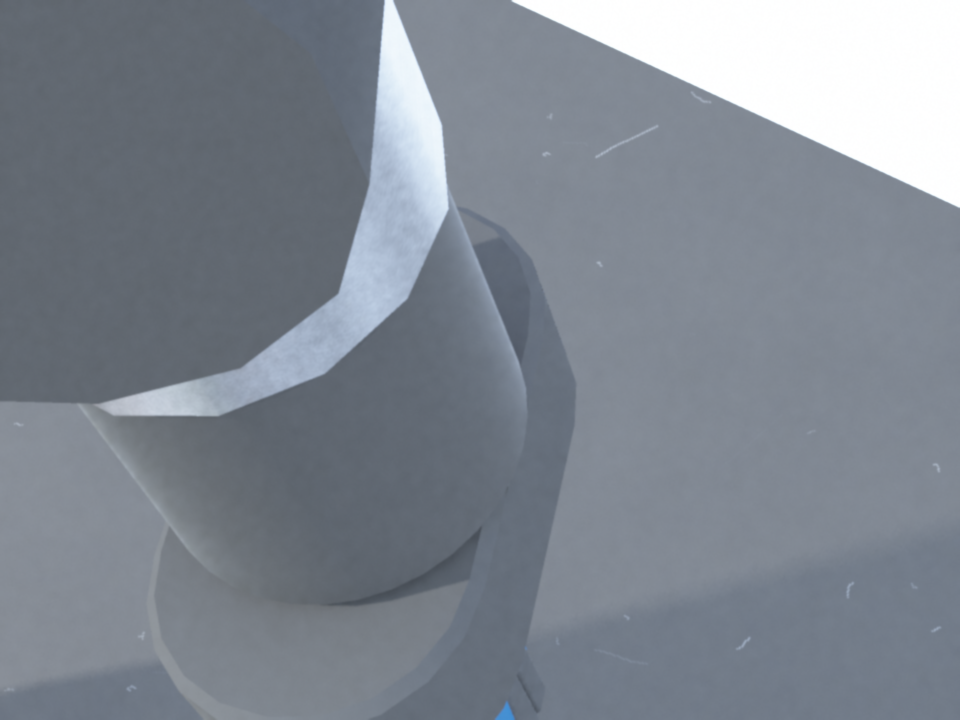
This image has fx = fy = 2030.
Of the point at (802, 512) and the point at (204, 137), which one is farther from the camera?

From the camera's viewpoint, the farther of the point at (204, 137) and the point at (802, 512) is the point at (802, 512).

So how far away from us is the point at (703, 211) in this picture, in inches?

Looking through the camera, the point at (703, 211) is about 31.3 inches away.

How far is the point at (802, 512) located from the point at (703, 211), in inches?

Taking depth into account, the point at (802, 512) and the point at (703, 211) are 5.4 inches apart.

So how far is the point at (198, 108) from the point at (146, 515), in inches?

distance from the point at (198, 108) to the point at (146, 515) is roughly 21.4 inches

Checking: how far is the point at (876, 421) from my camera right now, in inches?

The depth of the point at (876, 421) is 29.2 inches.

